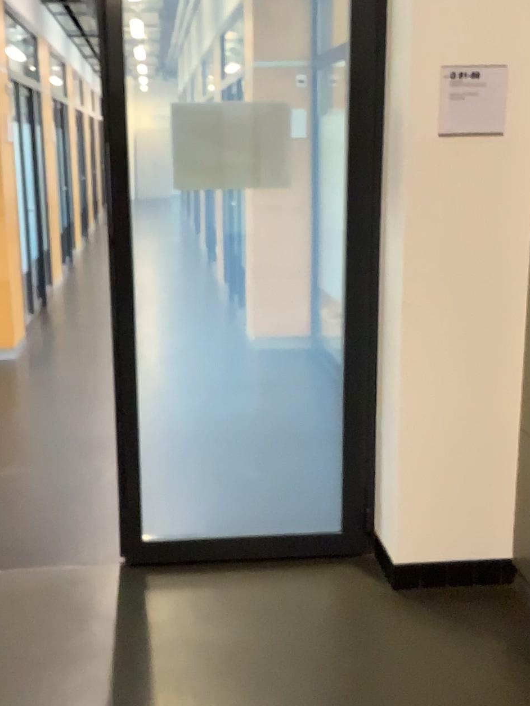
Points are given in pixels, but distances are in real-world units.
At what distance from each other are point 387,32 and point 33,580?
2301 millimetres

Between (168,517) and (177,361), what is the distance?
2.16 ft

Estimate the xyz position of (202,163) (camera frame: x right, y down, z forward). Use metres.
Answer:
(-0.22, -0.66, 3.13)

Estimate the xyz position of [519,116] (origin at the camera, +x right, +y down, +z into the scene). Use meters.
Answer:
(0.82, -0.77, 2.96)

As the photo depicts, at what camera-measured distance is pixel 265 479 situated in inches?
138

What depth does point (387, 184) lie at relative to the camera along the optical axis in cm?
313

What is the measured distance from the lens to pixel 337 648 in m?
2.88

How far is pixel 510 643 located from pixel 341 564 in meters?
0.74

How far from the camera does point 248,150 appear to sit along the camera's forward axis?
3.14 m

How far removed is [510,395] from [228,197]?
3.93ft

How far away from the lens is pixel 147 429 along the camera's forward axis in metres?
3.35

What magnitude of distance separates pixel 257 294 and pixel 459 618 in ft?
4.25

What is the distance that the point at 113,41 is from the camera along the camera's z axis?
3022 mm

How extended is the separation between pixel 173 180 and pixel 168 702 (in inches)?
66.5

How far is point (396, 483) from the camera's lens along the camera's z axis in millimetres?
3197

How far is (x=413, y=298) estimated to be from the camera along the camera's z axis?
302 centimetres

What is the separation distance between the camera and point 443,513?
10.7 ft

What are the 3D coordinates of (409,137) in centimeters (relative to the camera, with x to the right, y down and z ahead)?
(46, -69, 293)
